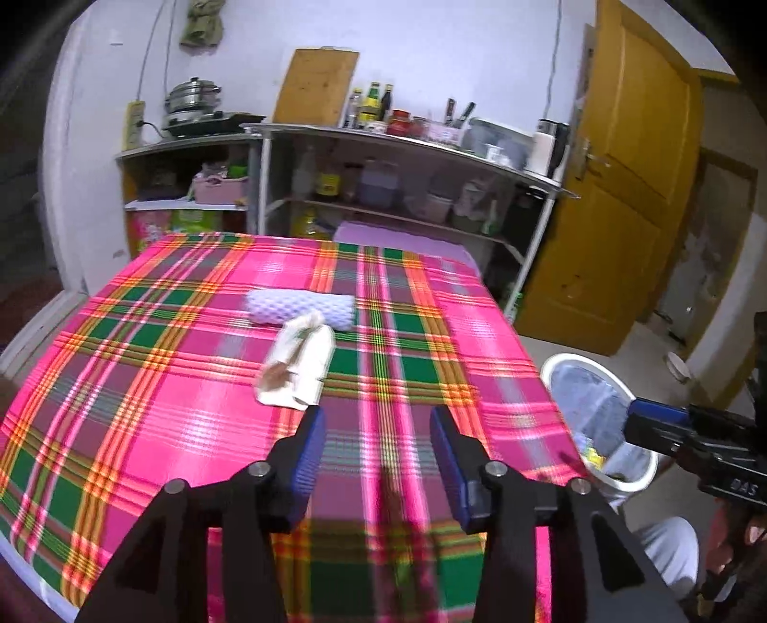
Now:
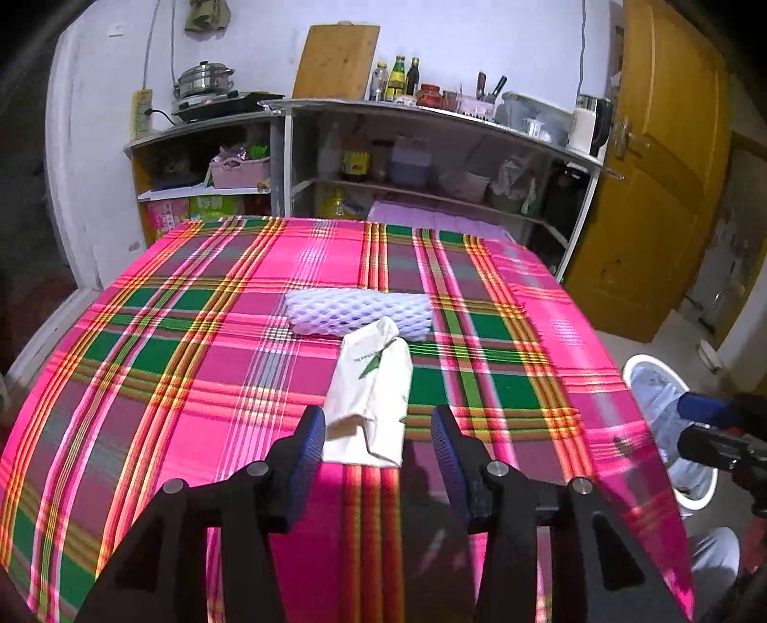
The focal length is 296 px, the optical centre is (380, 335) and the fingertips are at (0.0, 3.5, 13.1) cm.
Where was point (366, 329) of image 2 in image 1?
[300, 318]
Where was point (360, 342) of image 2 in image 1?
[294, 327]
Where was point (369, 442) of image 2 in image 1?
[294, 391]
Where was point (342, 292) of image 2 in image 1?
[290, 293]
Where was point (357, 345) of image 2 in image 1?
[292, 328]
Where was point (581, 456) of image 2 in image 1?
[473, 421]
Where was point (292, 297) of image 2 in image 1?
[252, 296]
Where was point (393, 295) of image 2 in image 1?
[326, 295]
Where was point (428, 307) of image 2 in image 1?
[354, 305]
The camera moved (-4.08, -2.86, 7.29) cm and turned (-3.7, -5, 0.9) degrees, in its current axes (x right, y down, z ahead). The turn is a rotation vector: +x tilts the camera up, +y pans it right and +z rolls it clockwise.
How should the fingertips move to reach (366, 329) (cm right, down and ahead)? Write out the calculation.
Same point in image 1: (300, 318)
Lens distortion: small
Without the rotation = (300, 318) rotated by (3.7, 5, -0.9) degrees = (326, 300)
Shift in x = 326 - 366 = -40 px
Pixels from centre = 326 - 380 = -54 px
Depth = (focal length * move right - pixels from centre * move ahead) / shift = (296 * (-4.08) - (-54) * 7.29) / (-40) = (-1207.68 - (-393.66)) / (-40) = -814.02 / (-40) = 20.4 cm
Right of the camera = (x - centre x) * depth / focal length = (366 - 380) * 20.4 / 296 = -1.0 cm
Down from the camera = (y - centre y) * depth / focal length = (329 - 335) * 20.4 / 296 = -0.4 cm
Offset = (right, down, depth) - fingertips = (-1.0, -0.4, 20.4) - (0.0, 3.5, 13.1) = (-1.0, -3.9, 7.3) cm
Is that point where the fingertips would close? no
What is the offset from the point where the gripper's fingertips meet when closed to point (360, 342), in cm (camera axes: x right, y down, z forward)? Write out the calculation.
Same point in image 1: (294, 327)
Lens distortion: too large to triangulate
Depth by eye ~ 19.0 cm
Right of the camera = (x - centre x) * depth / focal length = (360 - 380) * 19.0 / 296 = -1.3 cm
Down from the camera = (y - centre y) * depth / focal length = (342 - 335) * 19.0 / 296 = 0.4 cm
Offset = (right, down, depth) - fingertips = (-1.3, 0.4, 19.0) - (0.0, 3.5, 13.1) = (-1.3, -3.1, 5.9) cm
Is that point where the fingertips would close? no
